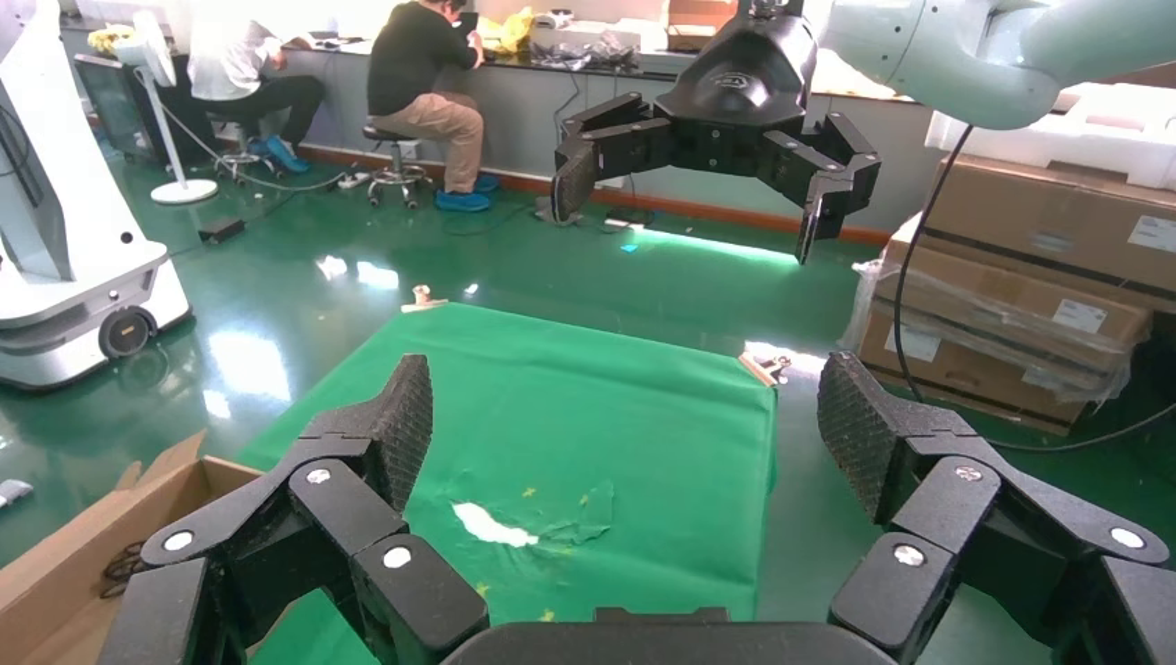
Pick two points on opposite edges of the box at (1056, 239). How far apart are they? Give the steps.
Real size ≈ 29.3 cm
Endpoints: (1046, 281), (1074, 172)
Size in the image = √((1074 - 1046)² + (281 - 172)²) = 113 px
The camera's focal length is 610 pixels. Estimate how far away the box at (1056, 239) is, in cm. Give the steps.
Depth = focal length · real size / size in the image = 610 · 29.3 / 113 = 158.2 cm
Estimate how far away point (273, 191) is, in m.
3.731
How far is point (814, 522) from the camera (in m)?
1.701
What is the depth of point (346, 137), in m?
4.097
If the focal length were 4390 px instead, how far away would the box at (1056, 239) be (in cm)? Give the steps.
Depth = focal length · real size / size in the image = 4390 · 29.3 / 113 = 1138.3 cm
